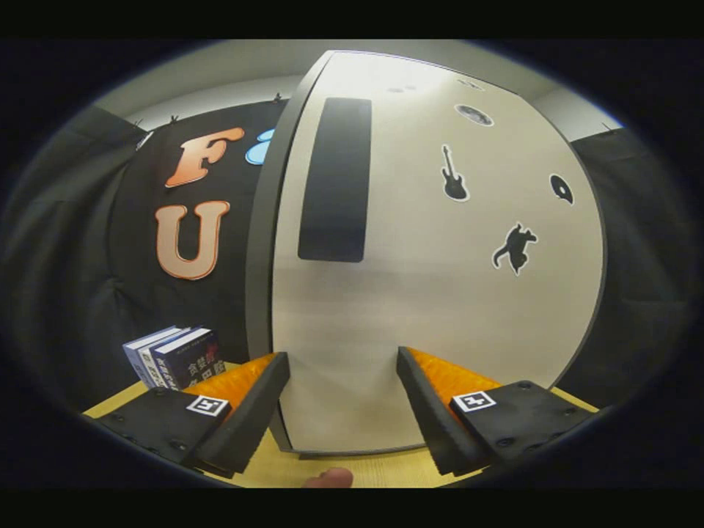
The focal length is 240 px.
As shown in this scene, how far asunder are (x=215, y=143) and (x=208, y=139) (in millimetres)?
69

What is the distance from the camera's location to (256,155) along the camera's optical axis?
0.746 meters

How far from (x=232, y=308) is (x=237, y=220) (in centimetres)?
32.6

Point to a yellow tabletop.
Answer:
(394, 469)

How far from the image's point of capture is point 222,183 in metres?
0.719

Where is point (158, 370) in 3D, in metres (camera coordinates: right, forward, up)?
(-0.342, 0.277, -0.213)

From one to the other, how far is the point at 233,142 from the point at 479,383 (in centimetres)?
105.8

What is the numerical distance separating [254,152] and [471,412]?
3.147ft

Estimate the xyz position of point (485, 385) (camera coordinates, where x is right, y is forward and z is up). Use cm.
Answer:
(6.6, 8.9, -6.6)

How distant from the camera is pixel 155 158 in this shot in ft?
2.465

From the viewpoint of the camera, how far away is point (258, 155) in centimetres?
74.5

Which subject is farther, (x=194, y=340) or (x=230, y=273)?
(x=230, y=273)

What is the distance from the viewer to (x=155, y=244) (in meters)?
0.698

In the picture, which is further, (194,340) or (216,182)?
(216,182)

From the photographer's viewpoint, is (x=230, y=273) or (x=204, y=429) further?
(x=230, y=273)

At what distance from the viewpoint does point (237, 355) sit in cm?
70.0

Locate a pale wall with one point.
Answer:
(218, 96)

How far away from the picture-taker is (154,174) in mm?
736

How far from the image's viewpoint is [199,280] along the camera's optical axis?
2.267ft

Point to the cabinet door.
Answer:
(424, 292)
